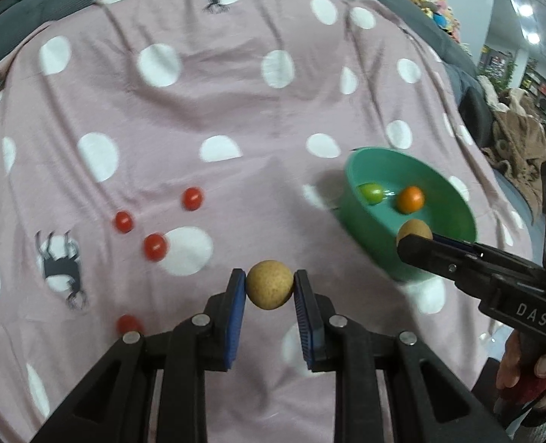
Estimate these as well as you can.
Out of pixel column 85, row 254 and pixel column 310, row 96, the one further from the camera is pixel column 310, row 96.
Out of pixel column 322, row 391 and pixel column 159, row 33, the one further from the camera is pixel column 159, row 33.
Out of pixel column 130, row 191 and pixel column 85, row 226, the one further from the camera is pixel column 130, row 191.
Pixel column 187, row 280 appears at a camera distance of 0.233 m.
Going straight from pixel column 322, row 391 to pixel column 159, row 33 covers 0.462 m.
